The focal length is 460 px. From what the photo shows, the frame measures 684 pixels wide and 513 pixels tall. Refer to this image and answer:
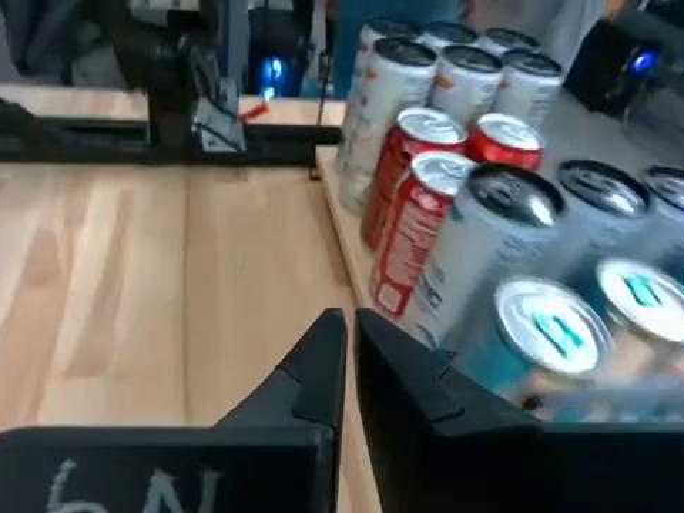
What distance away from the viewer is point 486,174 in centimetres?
25.8

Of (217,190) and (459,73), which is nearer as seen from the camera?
(459,73)

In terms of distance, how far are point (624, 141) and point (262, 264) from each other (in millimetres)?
3137

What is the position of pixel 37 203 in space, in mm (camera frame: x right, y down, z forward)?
(-315, -55, 457)

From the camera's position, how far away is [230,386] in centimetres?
35.4

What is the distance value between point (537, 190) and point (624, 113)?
3.602 meters

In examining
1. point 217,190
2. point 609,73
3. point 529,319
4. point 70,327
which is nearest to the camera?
point 529,319

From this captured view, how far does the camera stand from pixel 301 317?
41.7 centimetres

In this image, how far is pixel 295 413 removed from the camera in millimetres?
61

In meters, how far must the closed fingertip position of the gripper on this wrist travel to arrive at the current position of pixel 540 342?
0.127

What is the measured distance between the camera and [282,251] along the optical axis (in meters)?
0.474

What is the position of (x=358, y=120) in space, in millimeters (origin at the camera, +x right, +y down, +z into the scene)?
(14, -121, 413)

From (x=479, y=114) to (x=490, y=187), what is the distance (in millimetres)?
174

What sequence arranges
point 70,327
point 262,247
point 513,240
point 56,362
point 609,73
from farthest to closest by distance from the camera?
point 609,73
point 262,247
point 70,327
point 56,362
point 513,240

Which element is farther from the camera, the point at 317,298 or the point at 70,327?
the point at 317,298

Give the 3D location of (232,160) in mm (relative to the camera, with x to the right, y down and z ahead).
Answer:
(-133, -118, 558)

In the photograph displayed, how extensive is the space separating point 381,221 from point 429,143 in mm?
79

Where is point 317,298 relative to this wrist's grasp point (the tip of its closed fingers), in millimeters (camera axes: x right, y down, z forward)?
(-28, 22, 326)

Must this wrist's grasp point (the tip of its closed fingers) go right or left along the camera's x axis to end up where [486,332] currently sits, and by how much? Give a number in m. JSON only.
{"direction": "right", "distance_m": 0.065}

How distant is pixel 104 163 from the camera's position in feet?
1.707

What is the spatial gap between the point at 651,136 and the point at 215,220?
3.373 meters

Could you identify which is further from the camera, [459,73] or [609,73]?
[609,73]

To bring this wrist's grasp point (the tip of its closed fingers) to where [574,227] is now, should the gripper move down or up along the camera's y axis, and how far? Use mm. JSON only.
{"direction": "up", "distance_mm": 34}

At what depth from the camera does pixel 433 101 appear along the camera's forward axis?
0.402 m

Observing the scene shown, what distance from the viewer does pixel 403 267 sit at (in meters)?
0.339

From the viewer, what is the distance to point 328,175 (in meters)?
0.510

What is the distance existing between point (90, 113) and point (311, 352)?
64.7 centimetres
